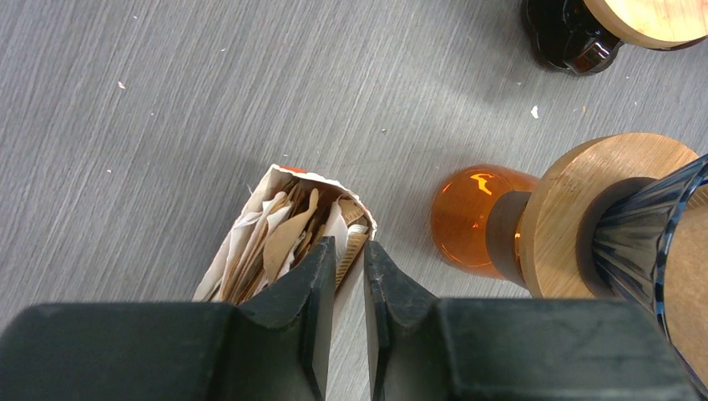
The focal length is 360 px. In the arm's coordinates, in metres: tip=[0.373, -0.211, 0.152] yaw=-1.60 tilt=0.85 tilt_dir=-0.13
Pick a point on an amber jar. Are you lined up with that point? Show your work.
Amber jar: pixel (482, 194)
Where the gripper would land if it went straight down: (347, 244)
Gap right in the picture ~ 0.098 m
Gap up in the picture ~ 0.021 m
Picture right, in the arm's axes = (cos(yaw), sin(yaw)) = (cos(-1.60), sin(-1.60)) = (-0.029, -1.000)
Picture up, in the arm's axes = (-sin(yaw), cos(yaw)) = (1.000, -0.029)
Move = gap right * picture right + gap up * picture up = 0.098 * (-0.029, -1.000) + 0.021 * (1.000, -0.029) = (0.018, -0.099) m
Goal = tip + move = (0.373, -0.211) + (0.018, -0.099) = (0.391, -0.310) m
Distance to move = sqrt(0.018**2 + (-0.099)**2) = 0.101 m
Lined up (within 0.02 m)? 0.101 >= 0.02, so no
